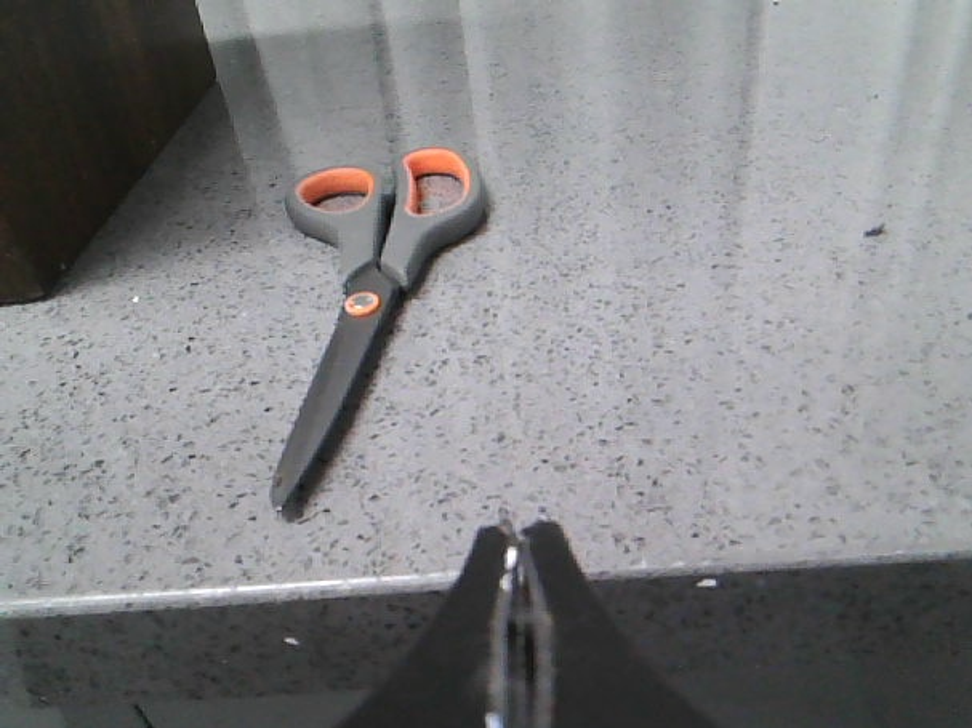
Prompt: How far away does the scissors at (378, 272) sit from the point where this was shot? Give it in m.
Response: Approximately 0.262 meters

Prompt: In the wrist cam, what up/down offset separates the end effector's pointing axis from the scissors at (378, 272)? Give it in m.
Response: 0.009 meters up

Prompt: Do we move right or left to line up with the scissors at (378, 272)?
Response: Left

